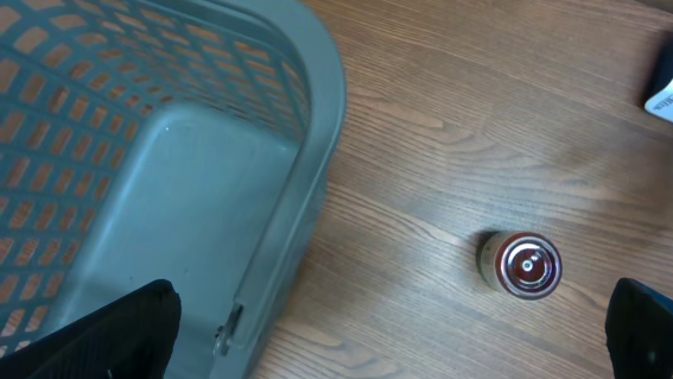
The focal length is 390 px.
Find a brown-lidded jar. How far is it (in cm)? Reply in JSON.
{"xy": [518, 256], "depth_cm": 36.4}
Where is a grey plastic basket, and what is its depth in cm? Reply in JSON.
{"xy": [172, 83], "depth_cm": 40.2}
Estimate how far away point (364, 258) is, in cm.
45.1
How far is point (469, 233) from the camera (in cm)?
45.4
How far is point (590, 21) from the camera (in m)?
0.499
